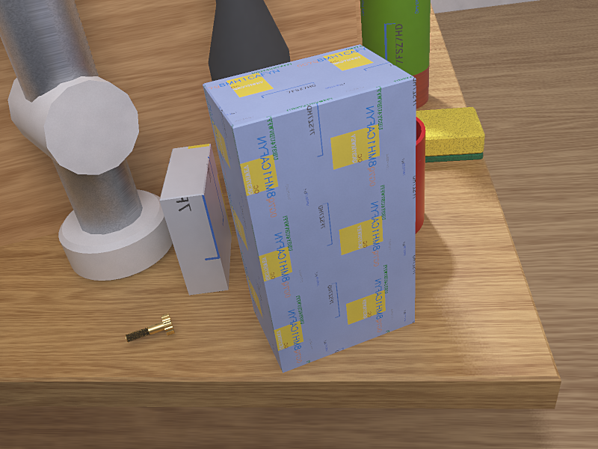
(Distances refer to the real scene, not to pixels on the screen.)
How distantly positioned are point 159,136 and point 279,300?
0.230 meters

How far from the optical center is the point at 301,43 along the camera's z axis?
0.467 m

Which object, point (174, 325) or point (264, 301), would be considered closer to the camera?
point (264, 301)

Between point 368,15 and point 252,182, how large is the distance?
1.208 ft

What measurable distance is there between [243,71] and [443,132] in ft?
0.703

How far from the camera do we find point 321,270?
315 millimetres

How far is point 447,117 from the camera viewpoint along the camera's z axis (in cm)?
54.1

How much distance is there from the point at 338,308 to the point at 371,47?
34.8cm

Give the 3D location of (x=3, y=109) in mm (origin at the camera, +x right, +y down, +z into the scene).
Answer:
(-229, -89, 437)

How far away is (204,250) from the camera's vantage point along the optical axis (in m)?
0.393

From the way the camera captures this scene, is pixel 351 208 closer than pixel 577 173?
Yes

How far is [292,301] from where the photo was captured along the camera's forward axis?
31.9 centimetres

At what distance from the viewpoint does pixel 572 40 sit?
235.1 cm

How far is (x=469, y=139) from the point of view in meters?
0.510

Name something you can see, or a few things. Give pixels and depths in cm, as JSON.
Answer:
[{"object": "box", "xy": [197, 218], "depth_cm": 37.7}]

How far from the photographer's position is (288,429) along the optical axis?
1.016 metres

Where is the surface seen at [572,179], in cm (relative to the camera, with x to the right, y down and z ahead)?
(74.6, -12.1, 153.8)

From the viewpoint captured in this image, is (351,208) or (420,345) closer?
(351,208)
